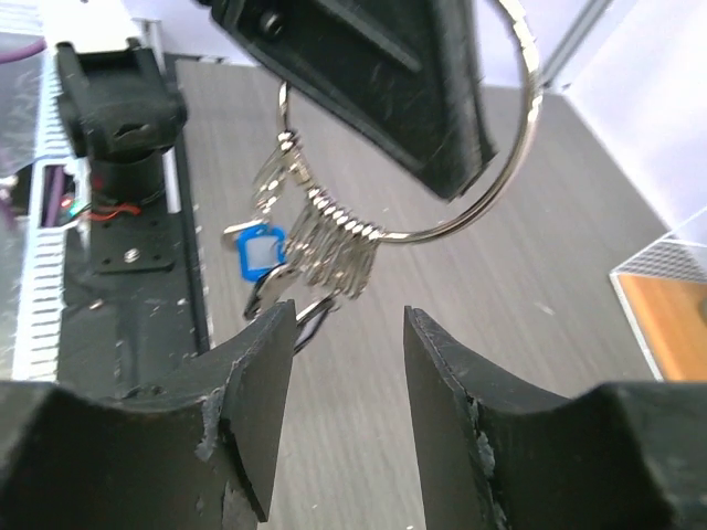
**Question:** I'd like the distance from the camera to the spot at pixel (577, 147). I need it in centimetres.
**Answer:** The depth is 73.6 cm.

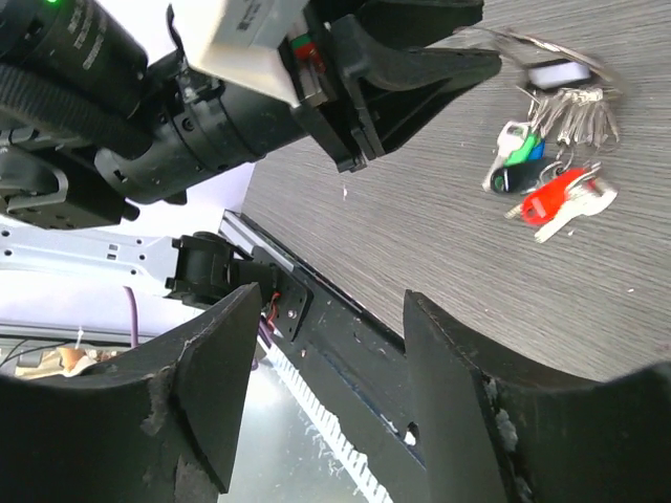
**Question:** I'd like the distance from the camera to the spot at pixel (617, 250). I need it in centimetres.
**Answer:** The depth is 23.5 cm.

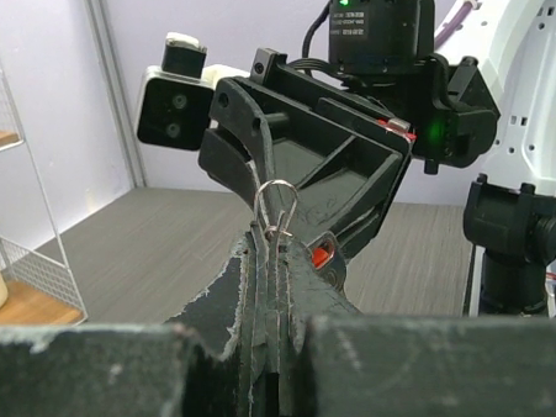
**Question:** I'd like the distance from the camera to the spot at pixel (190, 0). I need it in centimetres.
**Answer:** The depth is 86.2 cm.

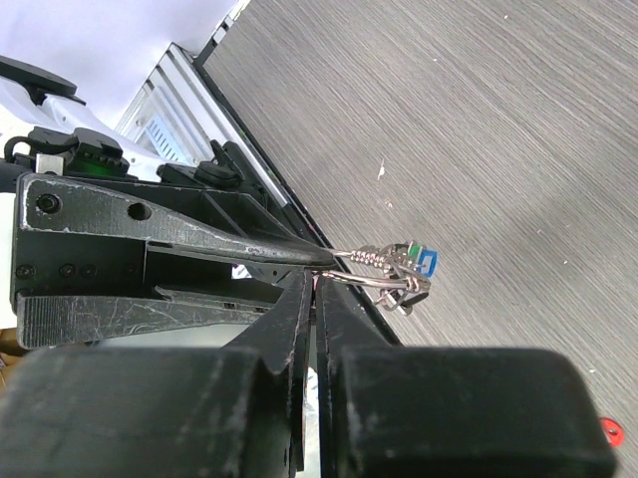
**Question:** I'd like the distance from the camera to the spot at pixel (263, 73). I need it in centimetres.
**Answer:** The depth is 51.9 cm.

